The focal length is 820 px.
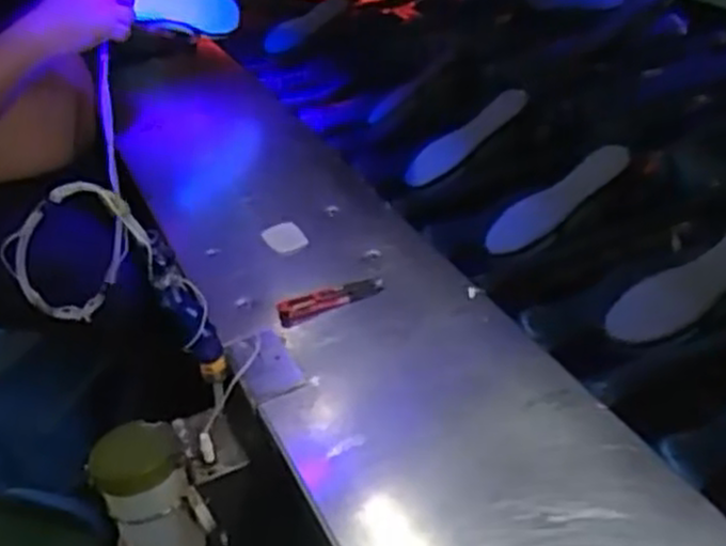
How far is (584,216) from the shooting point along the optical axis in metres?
0.887

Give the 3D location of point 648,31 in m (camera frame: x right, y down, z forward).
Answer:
(0.470, -0.397, 1.332)

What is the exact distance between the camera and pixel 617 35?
1341 mm

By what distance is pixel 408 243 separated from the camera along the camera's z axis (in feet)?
2.735

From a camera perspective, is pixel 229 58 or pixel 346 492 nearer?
pixel 346 492

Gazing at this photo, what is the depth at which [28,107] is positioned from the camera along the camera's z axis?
1137mm

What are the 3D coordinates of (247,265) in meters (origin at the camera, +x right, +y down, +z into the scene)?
(-0.121, -0.008, 0.853)

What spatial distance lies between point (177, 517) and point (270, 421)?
131mm

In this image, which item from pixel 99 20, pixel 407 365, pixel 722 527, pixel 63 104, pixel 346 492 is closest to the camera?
pixel 722 527

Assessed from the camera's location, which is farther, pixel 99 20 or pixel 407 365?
pixel 99 20

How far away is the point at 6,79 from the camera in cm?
103.9

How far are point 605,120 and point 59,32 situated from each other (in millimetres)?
722

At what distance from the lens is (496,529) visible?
549mm

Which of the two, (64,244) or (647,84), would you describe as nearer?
(64,244)

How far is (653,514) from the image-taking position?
0.544m

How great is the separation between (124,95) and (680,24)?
92.2 centimetres

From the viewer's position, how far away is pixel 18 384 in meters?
1.329

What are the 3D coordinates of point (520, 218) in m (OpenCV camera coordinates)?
(0.175, -0.061, 0.907)

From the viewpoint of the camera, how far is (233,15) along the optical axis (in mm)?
1186

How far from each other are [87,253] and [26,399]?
388mm

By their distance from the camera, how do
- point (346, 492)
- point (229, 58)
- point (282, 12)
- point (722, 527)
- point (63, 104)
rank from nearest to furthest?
point (722, 527), point (346, 492), point (63, 104), point (229, 58), point (282, 12)

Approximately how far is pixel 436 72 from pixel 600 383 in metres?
0.683

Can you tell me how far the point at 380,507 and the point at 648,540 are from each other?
179mm
